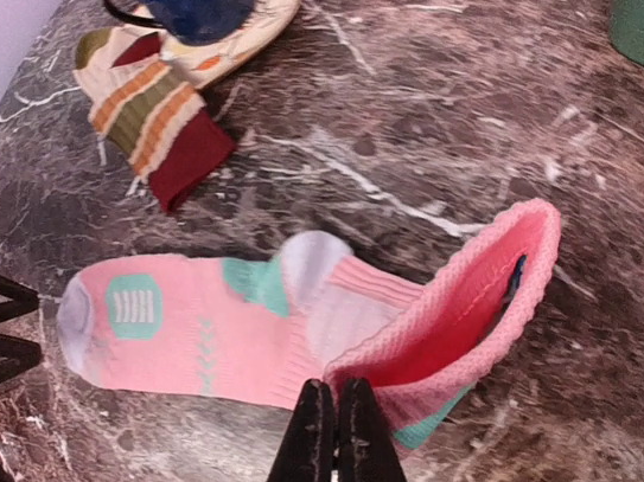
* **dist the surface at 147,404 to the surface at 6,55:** 64.3 cm
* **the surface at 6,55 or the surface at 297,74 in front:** The surface at 297,74
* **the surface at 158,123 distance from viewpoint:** 27.6 cm
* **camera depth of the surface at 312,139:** 26.0 cm
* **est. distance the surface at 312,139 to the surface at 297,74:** 6.1 cm
